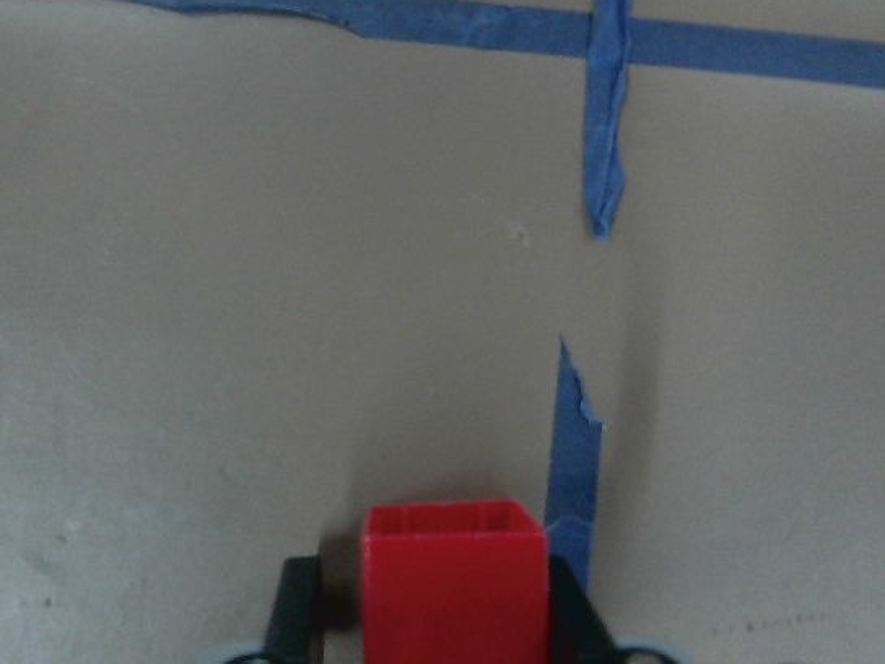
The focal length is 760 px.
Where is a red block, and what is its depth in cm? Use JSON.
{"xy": [453, 573], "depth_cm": 12.9}
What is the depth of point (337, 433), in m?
0.161
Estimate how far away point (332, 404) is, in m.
0.161
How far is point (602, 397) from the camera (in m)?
0.159
